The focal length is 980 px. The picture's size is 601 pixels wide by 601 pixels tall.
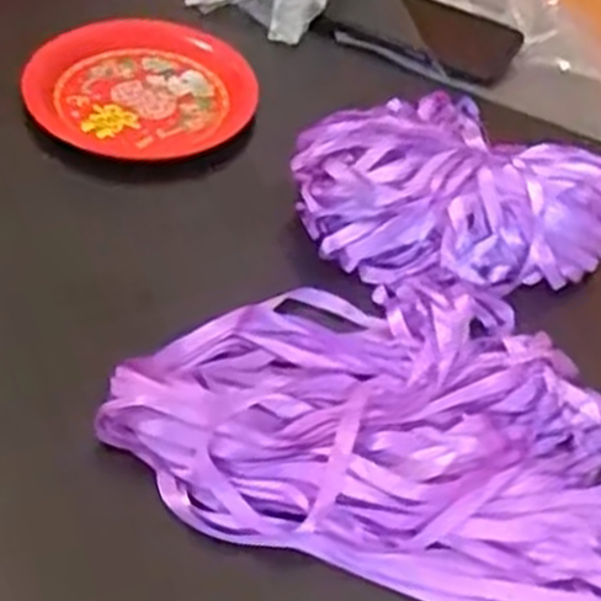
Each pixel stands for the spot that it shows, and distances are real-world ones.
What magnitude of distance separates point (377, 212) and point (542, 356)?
0.132m

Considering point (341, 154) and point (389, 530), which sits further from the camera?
point (341, 154)

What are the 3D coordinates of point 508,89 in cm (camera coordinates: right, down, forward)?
(16.6, -17.0, 81.0)

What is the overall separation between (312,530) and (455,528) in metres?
0.070

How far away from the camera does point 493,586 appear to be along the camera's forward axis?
47.7 cm

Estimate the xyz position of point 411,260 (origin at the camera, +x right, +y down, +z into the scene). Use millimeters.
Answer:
(67, -24, 609)

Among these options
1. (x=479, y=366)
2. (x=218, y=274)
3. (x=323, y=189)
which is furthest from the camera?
(x=218, y=274)

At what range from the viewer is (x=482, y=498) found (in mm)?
495

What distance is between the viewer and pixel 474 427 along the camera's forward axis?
52.1 cm

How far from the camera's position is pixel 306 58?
2.647 feet

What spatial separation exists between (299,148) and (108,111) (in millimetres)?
162

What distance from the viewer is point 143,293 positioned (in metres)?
0.704

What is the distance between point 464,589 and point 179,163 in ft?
1.171

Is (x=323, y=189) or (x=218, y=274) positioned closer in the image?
(x=323, y=189)

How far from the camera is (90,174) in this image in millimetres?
689

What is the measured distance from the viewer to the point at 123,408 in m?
0.493

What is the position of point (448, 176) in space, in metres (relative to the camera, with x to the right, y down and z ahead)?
(0.089, -0.075, 0.609)

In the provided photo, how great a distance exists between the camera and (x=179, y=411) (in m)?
0.496

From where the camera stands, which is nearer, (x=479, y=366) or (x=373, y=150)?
(x=479, y=366)

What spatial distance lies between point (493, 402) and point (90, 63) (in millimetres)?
409

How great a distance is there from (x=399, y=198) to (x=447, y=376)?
0.404 ft

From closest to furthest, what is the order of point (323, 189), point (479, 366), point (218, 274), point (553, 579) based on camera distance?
point (553, 579) → point (479, 366) → point (323, 189) → point (218, 274)

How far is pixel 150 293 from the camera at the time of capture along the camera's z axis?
0.704 meters
